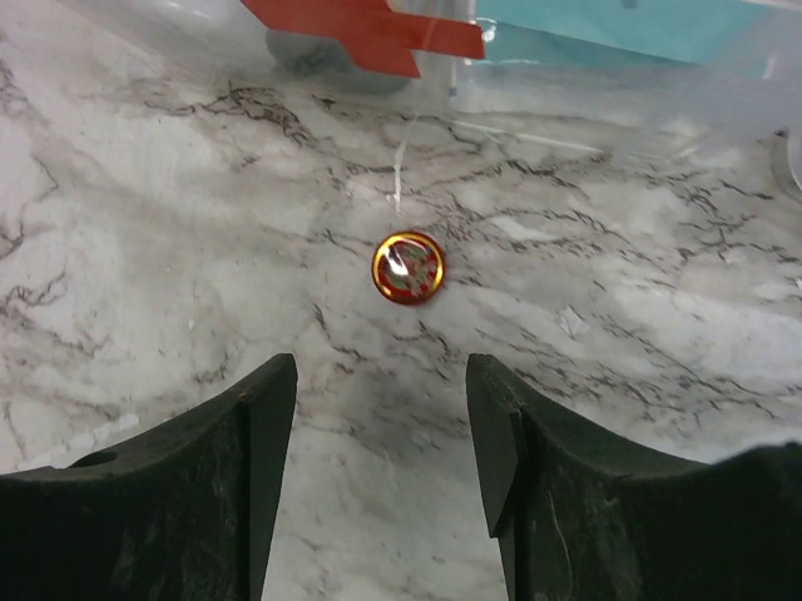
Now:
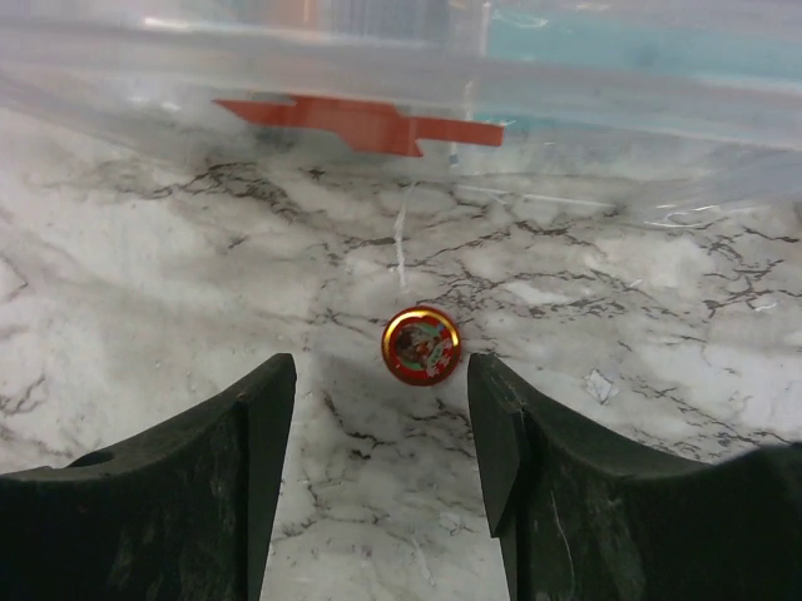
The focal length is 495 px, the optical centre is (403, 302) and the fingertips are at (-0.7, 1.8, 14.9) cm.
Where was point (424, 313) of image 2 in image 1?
[414, 237]
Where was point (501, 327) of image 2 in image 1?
[485, 258]
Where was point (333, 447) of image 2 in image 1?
[320, 360]
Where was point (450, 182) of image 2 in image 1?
[450, 117]
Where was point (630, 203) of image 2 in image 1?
[616, 150]
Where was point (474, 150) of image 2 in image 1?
[473, 85]
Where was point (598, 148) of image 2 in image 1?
[588, 93]
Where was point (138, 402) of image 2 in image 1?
[147, 303]
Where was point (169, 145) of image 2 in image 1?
[197, 63]
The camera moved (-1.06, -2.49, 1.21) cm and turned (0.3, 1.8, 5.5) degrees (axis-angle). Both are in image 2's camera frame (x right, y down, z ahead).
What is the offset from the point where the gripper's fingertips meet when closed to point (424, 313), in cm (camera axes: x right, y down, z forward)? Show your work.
Same point in image 1: (414, 237)
Lens distortion: small
Without the rotation = (414, 237) rotated by (-0.3, -1.8, -5.5) degrees = (392, 240)
Parallax in y = 240 - 313 = -73 px
Pixels from centre = 240 - 302 = -62 px
Depth = (focal length * move down - pixels from centre * move ahead) / parallax = (495 * (-2.49) - (-62) * 1.21) / (-73) = (-1232.55 - (-75.02)) / (-73) = -1157.53 / (-73) = 15.9 cm
Right of the camera = (x - centre x) * depth / focal length = (424 - 403) * 15.9 / 495 = 0.7 cm
Down from the camera = (y - centre y) * depth / focal length = (313 - 302) * 15.9 / 495 = 0.4 cm
From the fingertips = (right, down, depth) - fingertips = (0.7, 0.4, 15.9) - (-0.7, 1.8, 14.9) = (1.4, -1.4, 1.0) cm
Between the fingers? no
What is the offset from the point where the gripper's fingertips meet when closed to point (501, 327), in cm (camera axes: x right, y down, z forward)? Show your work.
Same point in image 1: (485, 258)
Lens distortion: small
Without the rotation = (485, 258) rotated by (-0.3, -1.8, -5.5) degrees = (465, 254)
Parallax in y = 254 - 327 = -73 px
Pixels from centre = 254 - 302 = -48 px
Depth = (focal length * move down - pixels from centre * move ahead) / parallax = (495 * (-2.49) - (-48) * 1.21) / (-73) = (-1232.55 - (-58.08)) / (-73) = -1174.47 / (-73) = 16.1 cm
Right of the camera = (x - centre x) * depth / focal length = (501 - 403) * 16.1 / 495 = 3.2 cm
Down from the camera = (y - centre y) * depth / focal length = (327 - 302) * 16.1 / 495 = 0.8 cm
From the fingertips = (right, down, depth) - fingertips = (3.2, 0.8, 16.1) - (-0.7, 1.8, 14.9) = (3.9, -1.0, 1.2) cm
Between the fingers? maybe
